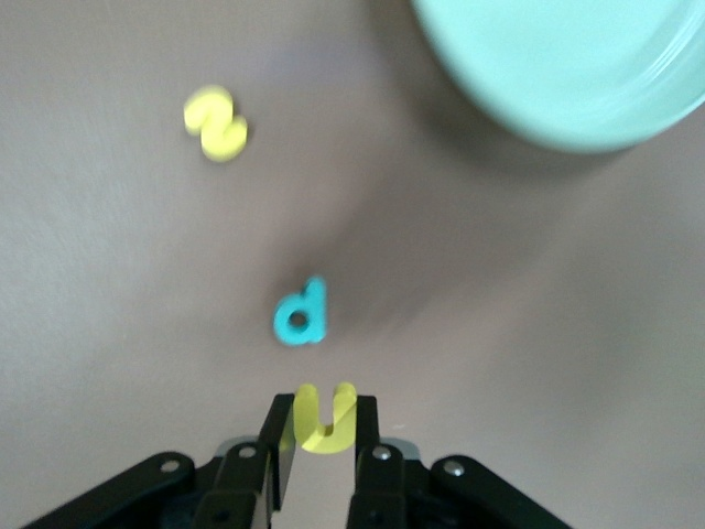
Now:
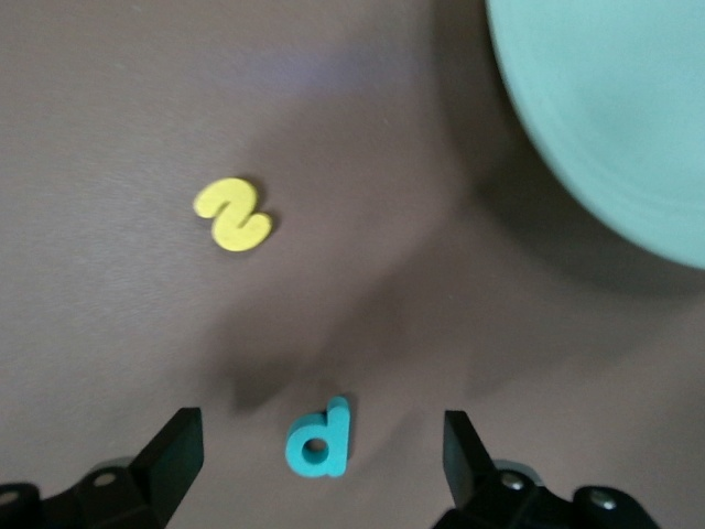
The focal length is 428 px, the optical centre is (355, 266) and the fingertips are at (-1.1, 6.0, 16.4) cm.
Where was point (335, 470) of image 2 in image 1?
[315, 336]
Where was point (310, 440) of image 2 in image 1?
[294, 313]
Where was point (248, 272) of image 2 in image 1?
[231, 179]
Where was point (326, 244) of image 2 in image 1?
[291, 150]
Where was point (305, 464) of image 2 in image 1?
[290, 333]
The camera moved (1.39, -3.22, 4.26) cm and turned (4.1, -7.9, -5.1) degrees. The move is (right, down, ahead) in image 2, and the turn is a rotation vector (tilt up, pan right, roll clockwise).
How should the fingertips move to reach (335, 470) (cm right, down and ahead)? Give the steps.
Match in image 1: (315, 336)
Lens distortion: small
With the camera's turn undone = (315, 336) rotated by (-4.1, 7.9, 5.1) degrees = (366, 366)
Disparity in y = 366 - 470 = -104 px
Pixels from centre = 366 - 266 = 100 px
Depth = (focal length * move down - pixels from centre * move ahead) / disparity = (428 * (-3.22) - 100 * 4.26) / (-104) = (-1378.16 - 426) / (-104) = -1804.16 / (-104) = 17.3 cm
Right of the camera = (x - centre x) * depth / focal length = (335 - 355) * 17.3 / 428 = -0.8 cm
Down from the camera = (y - centre y) * depth / focal length = (470 - 266) * 17.3 / 428 = 8.2 cm
From the fingertips = (right, down, depth) - fingertips = (-0.8, 8.2, 17.3) - (-1.1, 6.0, 16.4) = (0.3, 2.2, 0.9) cm
Between the fingers? no
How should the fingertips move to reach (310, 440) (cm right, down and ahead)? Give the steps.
Match in image 1: (294, 313)
Lens distortion: small
With the camera's turn undone = (294, 313) rotated by (-4.1, 7.9, 5.1) degrees = (348, 341)
Disparity in y = 341 - 440 = -99 px
Pixels from centre = 341 - 266 = 75 px
Depth = (focal length * move down - pixels from centre * move ahead) / disparity = (428 * (-3.22) - 75 * 4.26) / (-99) = (-1378.16 - 319.5) / (-99) = -1697.66 / (-99) = 17.1 cm
Right of the camera = (x - centre x) * depth / focal length = (310 - 355) * 17.1 / 428 = -1.8 cm
Down from the camera = (y - centre y) * depth / focal length = (440 - 266) * 17.1 / 428 = 7.0 cm
From the fingertips = (right, down, depth) - fingertips = (-1.8, 7.0, 17.1) - (-1.1, 6.0, 16.4) = (-0.7, 1.0, 0.7) cm
Between the fingers? maybe
